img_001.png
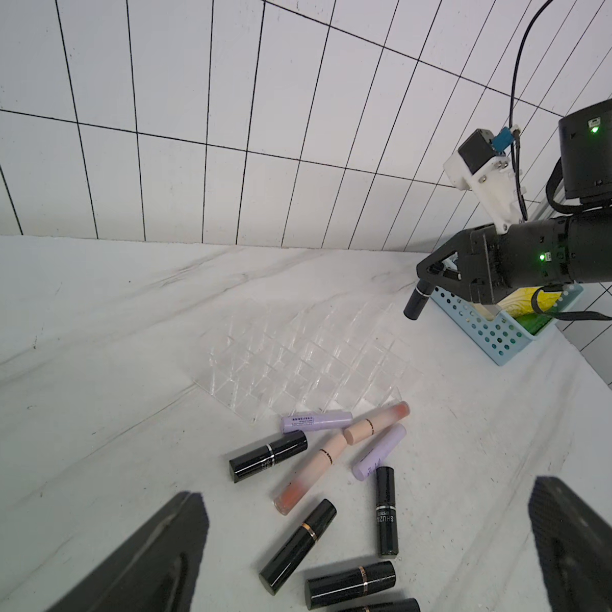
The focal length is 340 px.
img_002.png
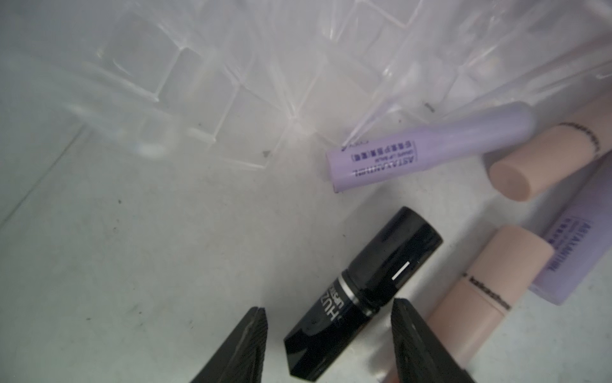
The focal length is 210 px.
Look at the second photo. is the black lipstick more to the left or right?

Right.

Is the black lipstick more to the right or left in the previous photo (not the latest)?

Right.

